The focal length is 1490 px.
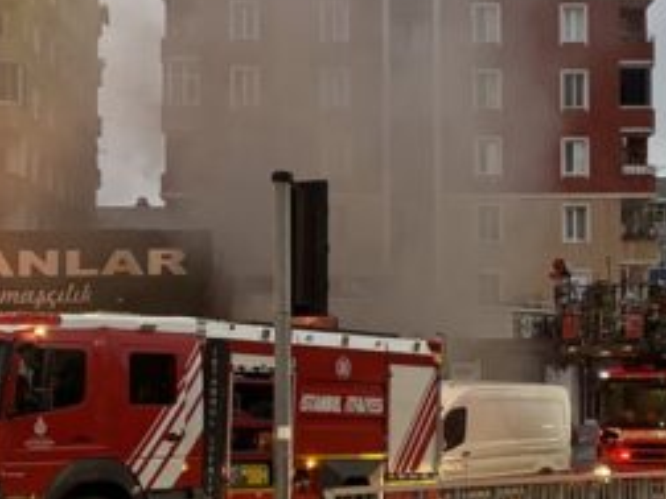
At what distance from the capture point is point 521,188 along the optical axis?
3786cm

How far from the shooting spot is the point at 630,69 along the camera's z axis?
148ft

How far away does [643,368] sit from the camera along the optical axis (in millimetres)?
19268

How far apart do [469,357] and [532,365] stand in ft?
4.05

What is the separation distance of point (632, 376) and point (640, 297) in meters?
3.86

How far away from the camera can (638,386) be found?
19182mm

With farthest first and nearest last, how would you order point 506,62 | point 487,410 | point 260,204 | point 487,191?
point 506,62
point 487,191
point 260,204
point 487,410

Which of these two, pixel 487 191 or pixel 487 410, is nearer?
pixel 487 410

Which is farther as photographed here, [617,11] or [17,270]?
[617,11]

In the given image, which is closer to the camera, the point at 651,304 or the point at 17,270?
the point at 651,304

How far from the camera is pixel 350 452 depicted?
15.7 m

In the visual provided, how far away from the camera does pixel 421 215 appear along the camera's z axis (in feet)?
87.9

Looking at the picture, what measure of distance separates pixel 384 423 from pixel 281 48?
8.82 metres

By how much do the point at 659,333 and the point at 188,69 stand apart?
846cm

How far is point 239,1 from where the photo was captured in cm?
2229

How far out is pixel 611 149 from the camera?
145 ft

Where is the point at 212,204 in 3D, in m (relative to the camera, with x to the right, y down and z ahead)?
(-1.97, -0.74, 24.88)

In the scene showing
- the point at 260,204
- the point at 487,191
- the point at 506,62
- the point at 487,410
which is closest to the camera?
the point at 487,410

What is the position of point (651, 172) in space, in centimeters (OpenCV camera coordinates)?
(969, -233, 4471)

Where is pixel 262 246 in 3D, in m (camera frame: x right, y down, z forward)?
(-1.16, -0.04, 25.21)

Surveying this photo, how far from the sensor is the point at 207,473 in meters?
14.0

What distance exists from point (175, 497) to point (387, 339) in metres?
3.45

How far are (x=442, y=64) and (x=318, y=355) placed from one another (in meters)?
13.3
